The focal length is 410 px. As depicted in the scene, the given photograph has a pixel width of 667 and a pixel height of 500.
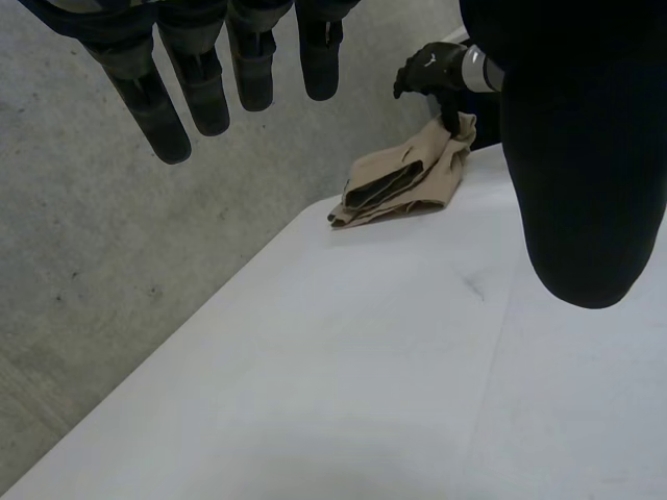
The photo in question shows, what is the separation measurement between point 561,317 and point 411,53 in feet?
5.045

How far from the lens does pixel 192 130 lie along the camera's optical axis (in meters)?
0.772

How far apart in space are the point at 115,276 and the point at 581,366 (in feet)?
2.034

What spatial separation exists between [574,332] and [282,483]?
0.782ft

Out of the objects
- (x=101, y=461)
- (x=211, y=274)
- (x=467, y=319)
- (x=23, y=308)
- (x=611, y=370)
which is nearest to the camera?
(x=611, y=370)

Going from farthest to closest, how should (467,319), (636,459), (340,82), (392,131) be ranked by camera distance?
(392,131), (340,82), (467,319), (636,459)

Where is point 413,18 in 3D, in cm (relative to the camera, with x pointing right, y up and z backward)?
(32.1, 96.3, -165.9)

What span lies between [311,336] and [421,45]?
1.609m

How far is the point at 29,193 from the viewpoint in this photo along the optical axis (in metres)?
0.558

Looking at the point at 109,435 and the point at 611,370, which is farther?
the point at 109,435

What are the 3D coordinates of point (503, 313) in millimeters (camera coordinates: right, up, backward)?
(142, -50, -342)

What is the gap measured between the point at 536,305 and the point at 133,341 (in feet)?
1.889

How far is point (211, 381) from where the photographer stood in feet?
1.566

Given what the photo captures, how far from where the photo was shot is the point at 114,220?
0.640 meters

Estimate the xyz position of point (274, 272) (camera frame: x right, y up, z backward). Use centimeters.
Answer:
(-10.2, -3.2, -69.6)

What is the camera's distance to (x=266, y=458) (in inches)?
12.98

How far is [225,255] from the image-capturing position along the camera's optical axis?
79.4cm

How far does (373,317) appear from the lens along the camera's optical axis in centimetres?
43.1

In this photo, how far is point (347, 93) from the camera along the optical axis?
3.953ft

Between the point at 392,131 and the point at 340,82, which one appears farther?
the point at 392,131

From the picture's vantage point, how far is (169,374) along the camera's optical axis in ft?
1.808

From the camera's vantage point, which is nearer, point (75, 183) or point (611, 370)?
point (611, 370)

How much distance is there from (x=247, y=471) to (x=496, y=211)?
1.279 feet
